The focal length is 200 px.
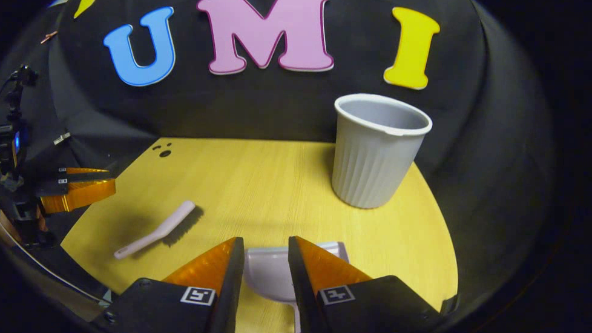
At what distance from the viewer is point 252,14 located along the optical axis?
0.335 metres

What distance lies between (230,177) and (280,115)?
27.3 cm

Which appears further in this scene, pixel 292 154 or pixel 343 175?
pixel 292 154

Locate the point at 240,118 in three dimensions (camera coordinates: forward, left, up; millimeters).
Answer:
(617, 185, 185)

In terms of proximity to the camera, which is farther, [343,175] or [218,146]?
[218,146]

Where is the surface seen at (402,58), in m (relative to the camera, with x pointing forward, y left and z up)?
(0.404, -0.320, 0.331)

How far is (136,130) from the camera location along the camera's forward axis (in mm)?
625

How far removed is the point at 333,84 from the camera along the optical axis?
0.505 metres

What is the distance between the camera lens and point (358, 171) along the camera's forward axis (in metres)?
0.394

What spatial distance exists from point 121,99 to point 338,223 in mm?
926

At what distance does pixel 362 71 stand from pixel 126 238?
33.31 inches

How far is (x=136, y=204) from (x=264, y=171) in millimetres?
433

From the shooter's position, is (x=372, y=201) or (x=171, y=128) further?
(x=171, y=128)

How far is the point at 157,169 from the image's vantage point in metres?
0.573

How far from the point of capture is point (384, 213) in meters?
0.457

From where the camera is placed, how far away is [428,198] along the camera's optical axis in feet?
1.583

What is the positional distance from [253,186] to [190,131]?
39.3cm

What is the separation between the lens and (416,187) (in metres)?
0.523

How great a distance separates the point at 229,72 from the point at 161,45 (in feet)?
0.844

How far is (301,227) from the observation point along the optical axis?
1.423ft

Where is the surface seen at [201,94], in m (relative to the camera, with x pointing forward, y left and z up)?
(0.537, 0.303, 0.270)
